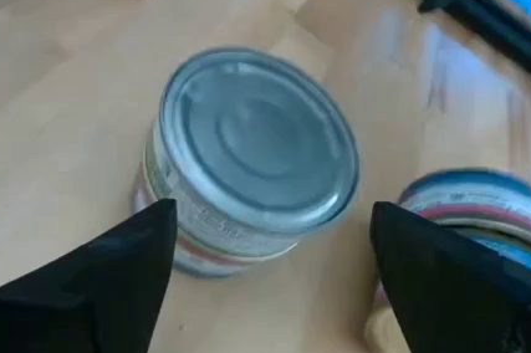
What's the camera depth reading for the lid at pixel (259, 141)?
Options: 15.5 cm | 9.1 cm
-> 15.5 cm
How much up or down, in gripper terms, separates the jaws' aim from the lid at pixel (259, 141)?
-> 0.6 cm up
